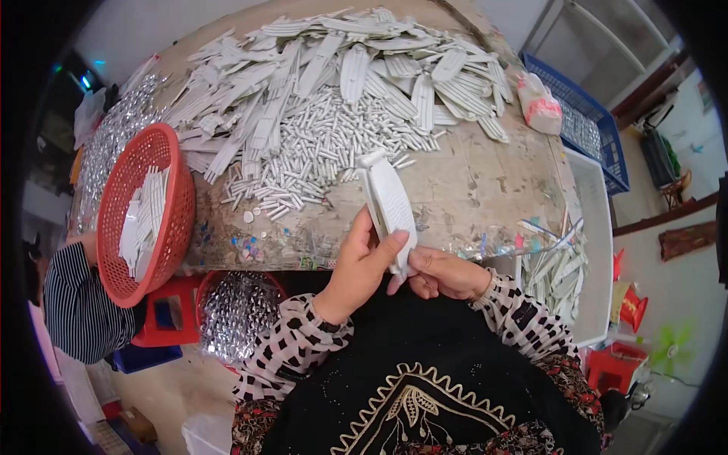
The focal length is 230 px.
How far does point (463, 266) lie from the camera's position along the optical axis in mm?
295

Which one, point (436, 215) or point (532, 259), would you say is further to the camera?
point (532, 259)

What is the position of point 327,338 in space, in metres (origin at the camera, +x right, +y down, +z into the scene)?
(-0.062, 0.127, 0.247)

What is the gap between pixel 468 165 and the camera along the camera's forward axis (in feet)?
1.385

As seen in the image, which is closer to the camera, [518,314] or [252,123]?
[518,314]

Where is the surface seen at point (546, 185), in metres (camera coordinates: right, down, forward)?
(0.376, -0.098, 0.423)

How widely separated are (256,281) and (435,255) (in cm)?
77.0

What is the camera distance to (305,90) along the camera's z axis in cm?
39.0

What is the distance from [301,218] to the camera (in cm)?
39.4

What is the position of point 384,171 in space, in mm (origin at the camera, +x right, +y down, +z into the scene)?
(4, -61, 241)

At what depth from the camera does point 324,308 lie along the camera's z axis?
0.249 metres

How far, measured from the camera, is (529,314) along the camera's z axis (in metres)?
0.281

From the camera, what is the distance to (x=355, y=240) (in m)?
0.251

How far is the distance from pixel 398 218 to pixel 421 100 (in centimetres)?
30.6

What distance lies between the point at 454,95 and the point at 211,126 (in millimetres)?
493

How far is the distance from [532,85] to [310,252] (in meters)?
0.645

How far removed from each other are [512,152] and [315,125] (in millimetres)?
414

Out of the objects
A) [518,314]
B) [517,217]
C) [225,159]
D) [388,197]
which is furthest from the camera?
[517,217]

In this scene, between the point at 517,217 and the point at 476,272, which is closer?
the point at 476,272

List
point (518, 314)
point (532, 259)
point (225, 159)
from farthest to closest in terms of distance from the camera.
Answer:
point (532, 259) → point (225, 159) → point (518, 314)

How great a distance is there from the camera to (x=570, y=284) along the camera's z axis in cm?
78.2

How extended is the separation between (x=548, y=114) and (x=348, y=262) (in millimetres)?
532

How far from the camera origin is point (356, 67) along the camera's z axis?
39.6 cm
